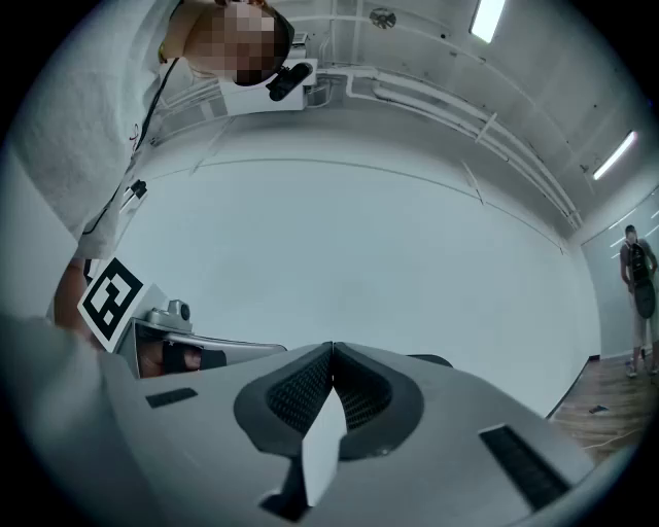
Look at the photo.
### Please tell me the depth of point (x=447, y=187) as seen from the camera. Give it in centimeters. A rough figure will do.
97 cm

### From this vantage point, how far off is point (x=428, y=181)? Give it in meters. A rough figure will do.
0.97 m

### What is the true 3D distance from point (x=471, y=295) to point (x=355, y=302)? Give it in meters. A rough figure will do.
0.65 m

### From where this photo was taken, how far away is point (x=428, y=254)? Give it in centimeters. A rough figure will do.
73 cm

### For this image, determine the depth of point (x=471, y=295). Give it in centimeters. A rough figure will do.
66 cm

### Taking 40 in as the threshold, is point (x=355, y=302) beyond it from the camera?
no

